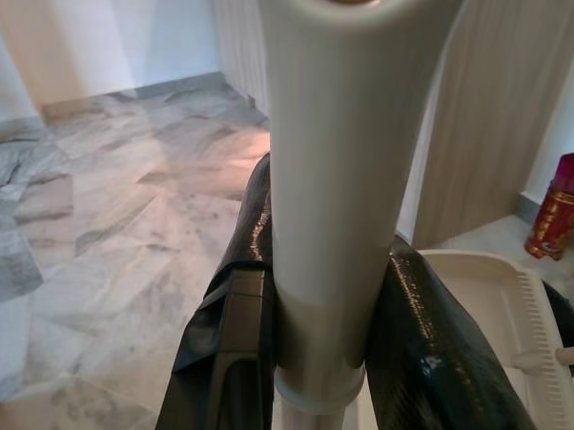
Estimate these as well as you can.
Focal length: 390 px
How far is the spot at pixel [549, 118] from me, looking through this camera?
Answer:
110.9 cm
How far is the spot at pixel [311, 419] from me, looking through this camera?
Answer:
10.3 cm
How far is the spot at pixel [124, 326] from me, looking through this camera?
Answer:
103.0 cm
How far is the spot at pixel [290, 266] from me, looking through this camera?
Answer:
6.5 cm
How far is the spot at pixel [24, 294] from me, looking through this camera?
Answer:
114.7 cm
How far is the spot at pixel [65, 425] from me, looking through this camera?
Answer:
84.4 cm
